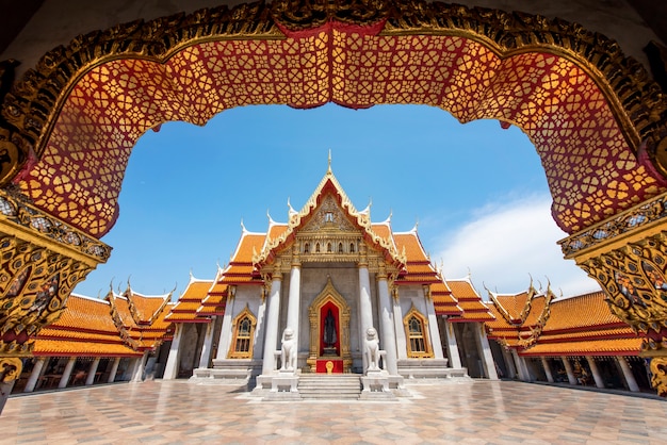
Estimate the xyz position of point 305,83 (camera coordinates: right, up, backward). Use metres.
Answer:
(-0.27, 1.35, -2.80)

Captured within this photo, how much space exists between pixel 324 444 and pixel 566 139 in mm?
5224

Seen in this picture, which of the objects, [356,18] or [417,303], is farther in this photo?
[417,303]

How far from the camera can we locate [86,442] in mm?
4723

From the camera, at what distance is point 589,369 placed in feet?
47.7

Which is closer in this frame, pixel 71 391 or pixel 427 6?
pixel 427 6

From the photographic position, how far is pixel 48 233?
82.3 inches

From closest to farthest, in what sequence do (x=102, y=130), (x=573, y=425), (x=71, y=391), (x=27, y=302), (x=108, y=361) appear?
(x=27, y=302) < (x=102, y=130) < (x=573, y=425) < (x=71, y=391) < (x=108, y=361)

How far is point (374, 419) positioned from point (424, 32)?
7.11 m

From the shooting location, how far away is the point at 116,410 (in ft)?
25.2

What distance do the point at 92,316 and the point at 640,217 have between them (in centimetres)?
2242

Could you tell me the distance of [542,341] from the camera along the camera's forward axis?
51.3 ft

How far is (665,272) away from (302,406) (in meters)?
8.56

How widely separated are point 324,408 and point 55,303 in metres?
7.30

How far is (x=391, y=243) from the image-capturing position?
13.2m

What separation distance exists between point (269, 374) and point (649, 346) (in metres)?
10.1

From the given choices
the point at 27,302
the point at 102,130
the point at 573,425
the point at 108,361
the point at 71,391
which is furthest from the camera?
the point at 108,361

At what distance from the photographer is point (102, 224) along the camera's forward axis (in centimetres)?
268

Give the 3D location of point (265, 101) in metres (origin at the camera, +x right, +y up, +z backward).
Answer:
(-0.71, 1.27, -3.03)

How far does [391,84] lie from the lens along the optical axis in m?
2.82

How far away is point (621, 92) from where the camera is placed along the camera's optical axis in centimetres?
196

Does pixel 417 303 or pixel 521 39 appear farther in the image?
pixel 417 303

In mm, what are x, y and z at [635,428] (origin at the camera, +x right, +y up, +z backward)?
(5915, -4037, -5637)
